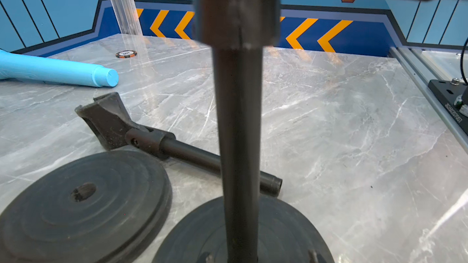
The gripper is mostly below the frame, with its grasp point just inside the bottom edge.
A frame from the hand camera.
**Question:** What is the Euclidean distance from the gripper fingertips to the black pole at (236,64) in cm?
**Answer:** About 7.8 cm straight-line.

